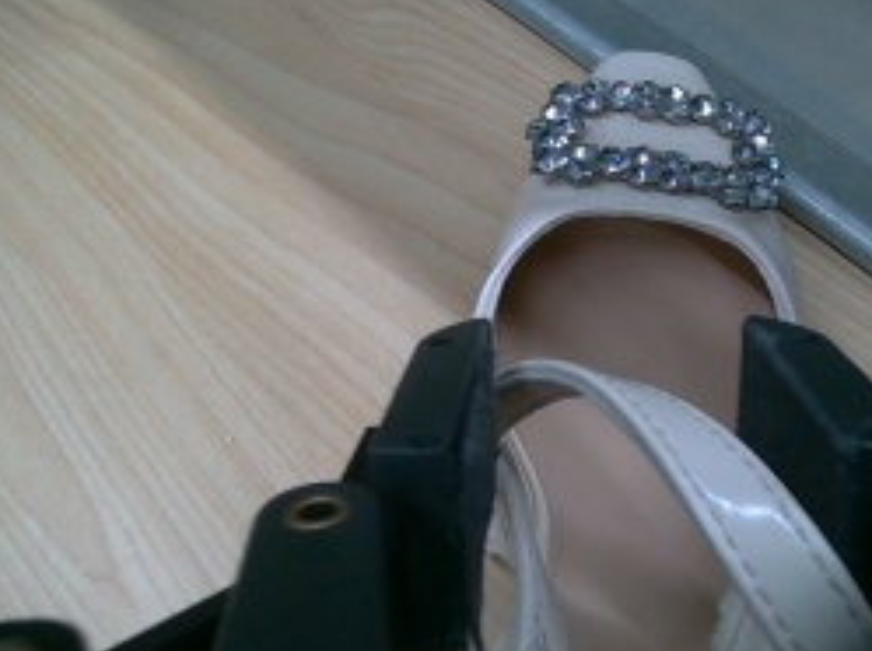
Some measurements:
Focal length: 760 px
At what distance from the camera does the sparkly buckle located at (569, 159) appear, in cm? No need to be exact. 17
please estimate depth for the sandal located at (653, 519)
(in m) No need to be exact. 0.18
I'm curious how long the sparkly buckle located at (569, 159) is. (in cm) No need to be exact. 6
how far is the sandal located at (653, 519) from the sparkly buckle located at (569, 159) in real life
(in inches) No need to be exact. 3
